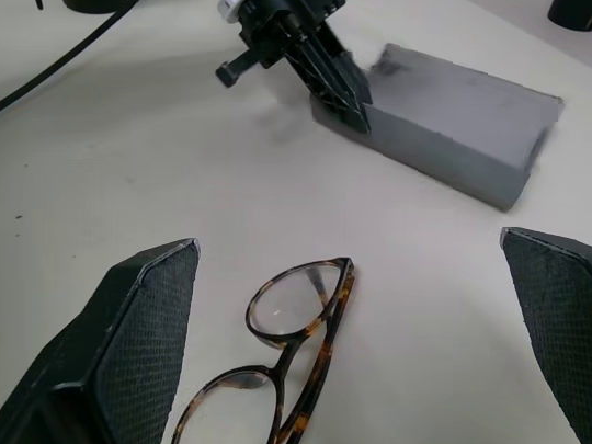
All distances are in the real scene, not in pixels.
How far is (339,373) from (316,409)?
19 millimetres

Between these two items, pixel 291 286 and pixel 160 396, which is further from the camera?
pixel 291 286

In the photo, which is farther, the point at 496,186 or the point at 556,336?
the point at 496,186

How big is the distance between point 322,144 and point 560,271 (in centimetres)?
24.5

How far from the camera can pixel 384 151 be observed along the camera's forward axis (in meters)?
0.301

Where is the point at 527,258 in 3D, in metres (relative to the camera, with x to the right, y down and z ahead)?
(0.049, 0.008, 0.090)

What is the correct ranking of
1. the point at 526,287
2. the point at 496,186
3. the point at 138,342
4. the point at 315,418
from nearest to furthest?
the point at 138,342
the point at 526,287
the point at 315,418
the point at 496,186

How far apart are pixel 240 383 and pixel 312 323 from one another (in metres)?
0.041

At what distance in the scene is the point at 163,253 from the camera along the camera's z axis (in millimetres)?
84

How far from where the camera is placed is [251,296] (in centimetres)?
21.9

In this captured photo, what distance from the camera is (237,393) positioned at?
0.185 m

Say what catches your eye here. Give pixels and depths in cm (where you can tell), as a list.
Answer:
- glasses (273, 386)
- table (126, 182): 26.7 cm

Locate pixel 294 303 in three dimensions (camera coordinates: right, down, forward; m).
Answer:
(-0.001, 0.040, 0.215)

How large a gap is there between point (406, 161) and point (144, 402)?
0.256 metres

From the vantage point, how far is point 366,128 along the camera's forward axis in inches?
11.54

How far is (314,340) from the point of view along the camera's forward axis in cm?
20.2

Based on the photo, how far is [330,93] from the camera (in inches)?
11.26

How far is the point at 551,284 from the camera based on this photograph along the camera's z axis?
0.080 m
